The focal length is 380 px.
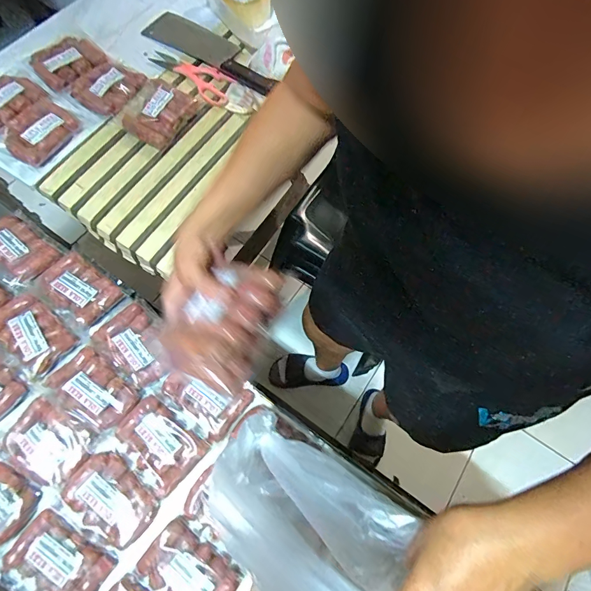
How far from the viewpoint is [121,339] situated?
62.1 cm

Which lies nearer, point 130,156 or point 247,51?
point 130,156

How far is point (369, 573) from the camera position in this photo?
0.348m

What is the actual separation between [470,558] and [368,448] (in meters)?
0.930

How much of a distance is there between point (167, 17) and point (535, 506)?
106.1cm

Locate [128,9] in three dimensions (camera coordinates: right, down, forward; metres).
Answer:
(-0.372, -0.635, 0.841)

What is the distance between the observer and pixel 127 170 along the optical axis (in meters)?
0.697

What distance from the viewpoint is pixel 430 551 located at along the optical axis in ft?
0.932

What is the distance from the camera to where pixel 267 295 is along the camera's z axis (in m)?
0.434

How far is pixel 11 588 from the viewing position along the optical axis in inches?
20.00

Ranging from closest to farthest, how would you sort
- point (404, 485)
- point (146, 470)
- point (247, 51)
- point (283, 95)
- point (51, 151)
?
point (283, 95)
point (146, 470)
point (51, 151)
point (247, 51)
point (404, 485)

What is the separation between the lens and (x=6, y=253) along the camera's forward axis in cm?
65.0

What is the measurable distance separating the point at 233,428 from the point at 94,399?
0.709ft

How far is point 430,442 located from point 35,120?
908mm

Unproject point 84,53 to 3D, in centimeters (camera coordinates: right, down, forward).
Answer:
(-42.2, -48.3, 75.6)

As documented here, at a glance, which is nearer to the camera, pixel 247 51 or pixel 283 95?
pixel 283 95

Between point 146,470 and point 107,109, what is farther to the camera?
point 107,109

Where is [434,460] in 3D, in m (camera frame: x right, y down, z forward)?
(0.442, 0.525, 1.202)

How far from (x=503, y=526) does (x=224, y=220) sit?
39.5 centimetres

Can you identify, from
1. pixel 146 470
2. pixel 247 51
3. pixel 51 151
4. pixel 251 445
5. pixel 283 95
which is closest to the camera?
pixel 283 95

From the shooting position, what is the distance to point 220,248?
458 millimetres

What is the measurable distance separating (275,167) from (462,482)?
1153mm

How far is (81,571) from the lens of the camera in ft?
1.665
